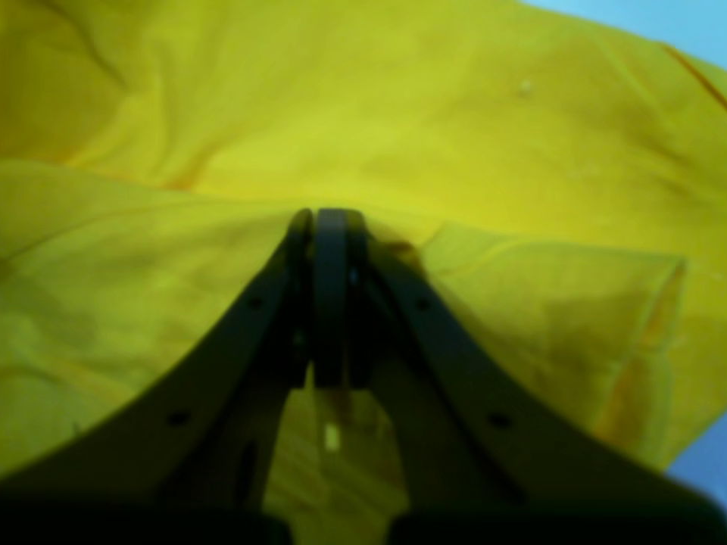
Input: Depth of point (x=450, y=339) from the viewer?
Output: 2.9in.
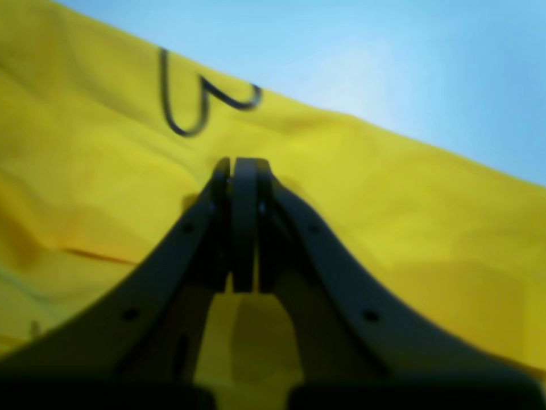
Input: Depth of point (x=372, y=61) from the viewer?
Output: 6.0in.
